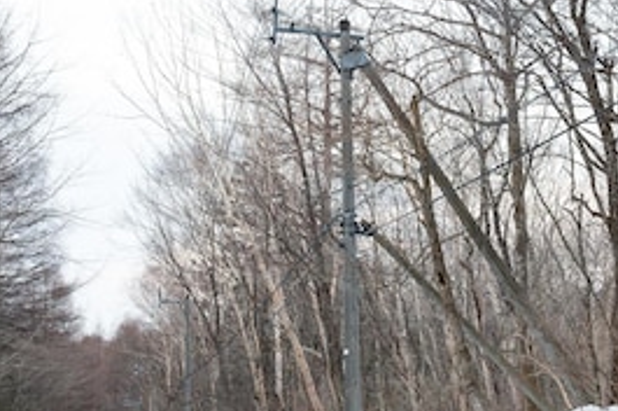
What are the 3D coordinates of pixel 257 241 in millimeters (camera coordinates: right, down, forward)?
(-1359, 968, 26465)

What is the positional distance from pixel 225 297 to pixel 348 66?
2133 centimetres

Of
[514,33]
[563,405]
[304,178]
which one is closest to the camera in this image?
[514,33]

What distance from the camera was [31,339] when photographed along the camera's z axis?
35.9m

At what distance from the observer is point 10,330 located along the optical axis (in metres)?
33.4

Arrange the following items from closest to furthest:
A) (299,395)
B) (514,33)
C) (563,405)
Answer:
(514,33)
(563,405)
(299,395)

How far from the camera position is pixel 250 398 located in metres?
39.2

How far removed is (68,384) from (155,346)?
12.1 m

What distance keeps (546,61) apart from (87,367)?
209 ft

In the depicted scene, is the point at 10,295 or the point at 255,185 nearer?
the point at 255,185

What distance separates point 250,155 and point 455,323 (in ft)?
34.8

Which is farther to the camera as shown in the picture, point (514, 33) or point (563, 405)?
point (563, 405)

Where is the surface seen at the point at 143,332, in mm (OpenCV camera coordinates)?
(-10142, 7783, 60665)

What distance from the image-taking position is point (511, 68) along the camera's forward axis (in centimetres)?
1609

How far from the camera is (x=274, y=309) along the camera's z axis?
88.9 feet

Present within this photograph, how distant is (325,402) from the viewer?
95.8ft

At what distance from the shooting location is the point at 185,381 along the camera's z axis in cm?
3839

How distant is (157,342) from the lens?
174ft

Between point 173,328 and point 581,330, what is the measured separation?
31.1m

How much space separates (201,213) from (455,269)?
30.5 ft

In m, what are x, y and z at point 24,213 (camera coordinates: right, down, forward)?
(-8.72, 0.26, 30.55)

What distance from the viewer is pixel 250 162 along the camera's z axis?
85.6 ft

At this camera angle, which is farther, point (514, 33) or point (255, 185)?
point (255, 185)
